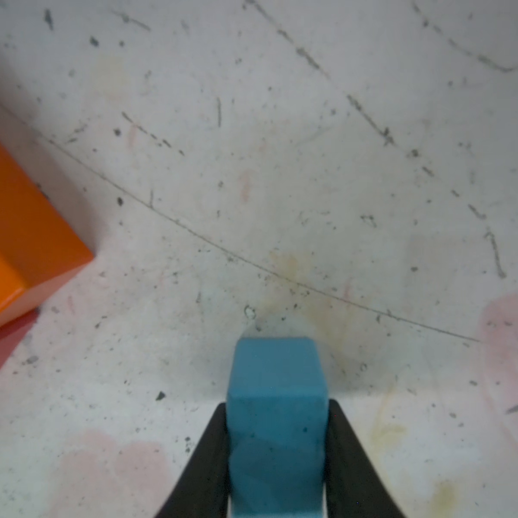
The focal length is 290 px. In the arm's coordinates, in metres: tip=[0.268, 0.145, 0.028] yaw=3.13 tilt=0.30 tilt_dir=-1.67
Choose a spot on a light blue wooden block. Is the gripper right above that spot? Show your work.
Light blue wooden block: at (276, 403)
Going straight down, the gripper lands at: (273, 420)
Gap right in the picture ≈ 0.001 m
Gap up in the picture ≈ 0.015 m
Picture right, in the arm's axes = (cos(yaw), sin(yaw)) = (cos(3.13), sin(3.13)) = (-1.000, 0.012)
Picture up, in the arm's axes = (-sin(yaw), cos(yaw)) = (-0.012, -1.000)
Move = gap right × picture right + gap up × picture up = 0.001 × (-1.000, 0.012) + 0.015 × (-0.012, -1.000) = (-0.001, -0.015) m
New position = tip + move = (0.268, 0.145) + (-0.001, -0.015) = (0.267, 0.130) m
Distance to move = √((-0.001)² + (-0.015)²) = 0.015 m
Lined up (within 0.02 m)? 0.015 < 0.02, so yes
